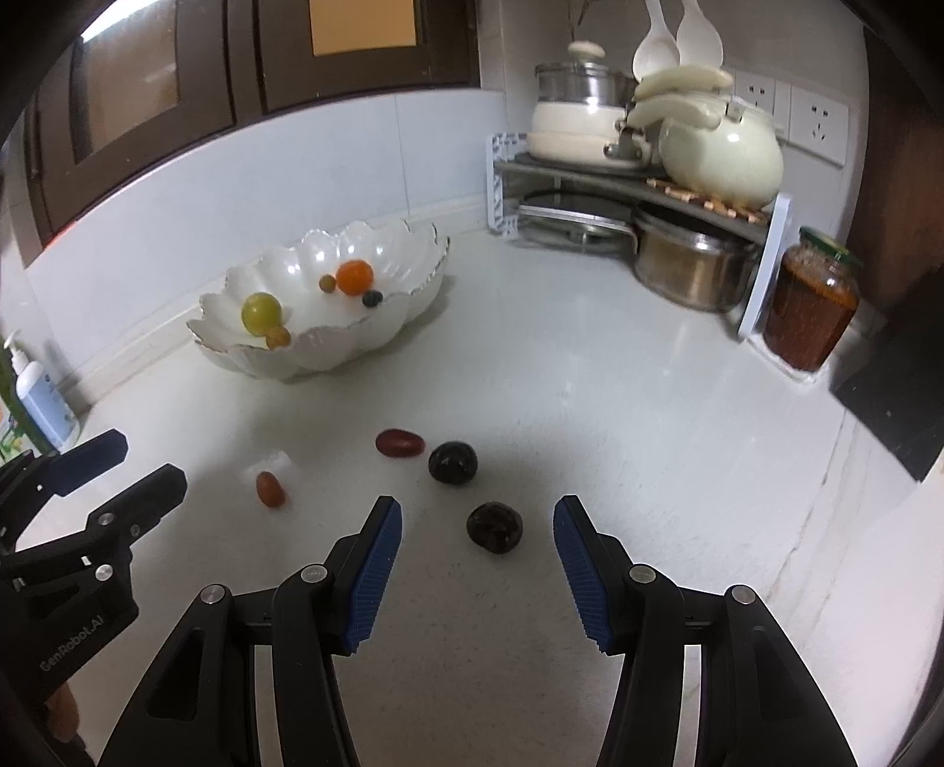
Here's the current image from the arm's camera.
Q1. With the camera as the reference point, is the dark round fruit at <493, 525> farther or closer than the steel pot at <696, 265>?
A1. Closer.

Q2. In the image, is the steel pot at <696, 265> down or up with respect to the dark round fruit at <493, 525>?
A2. Up.

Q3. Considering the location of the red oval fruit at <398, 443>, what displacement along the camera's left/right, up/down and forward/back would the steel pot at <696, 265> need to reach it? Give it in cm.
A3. 28.7 cm to the left, then 17.6 cm down, then 9.1 cm back.

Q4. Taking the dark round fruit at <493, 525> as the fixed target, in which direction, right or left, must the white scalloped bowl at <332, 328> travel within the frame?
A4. Right.

